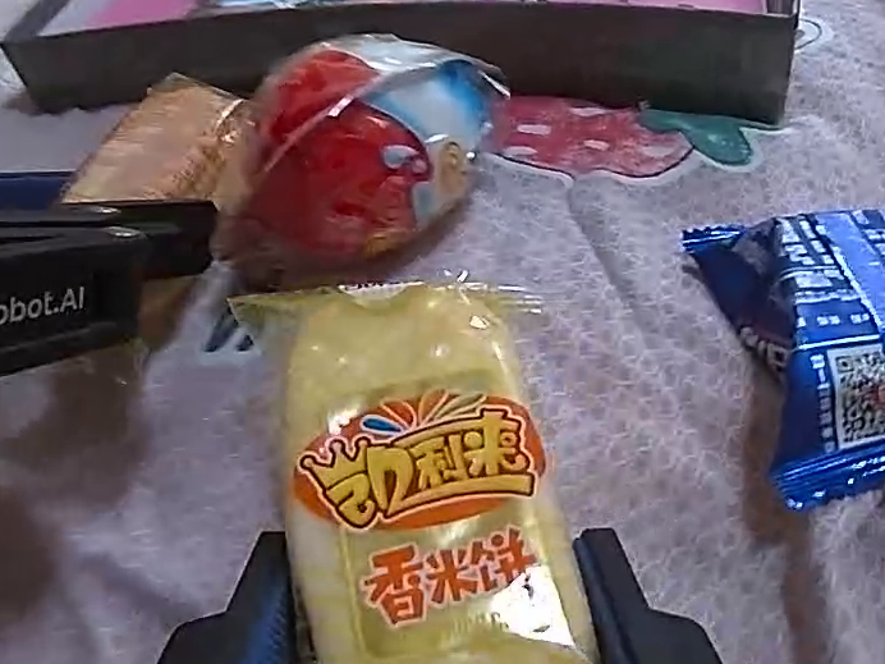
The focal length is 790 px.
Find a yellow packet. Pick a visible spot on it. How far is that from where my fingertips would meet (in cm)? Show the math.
Where the fingertips would meet: pixel (448, 566), depth ≈ 12.9 cm
Yellow packet: pixel (445, 613), depth ≈ 9.6 cm
Forward = object depth - fingertip depth = 9.6 - 12.9 = -3.3 cm
Right of the fingertips ≈ -0.1 cm
Down from the fingertips ≈ -0.3 cm
Distance = sqrt(forward^2 + right^2 + down^2) = sqrt((-3.3)^2 + (-0.1)^2 + (-0.3)^2) = 3.3 cm
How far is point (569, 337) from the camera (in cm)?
16.3
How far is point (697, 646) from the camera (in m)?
0.088
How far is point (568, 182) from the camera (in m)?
0.199
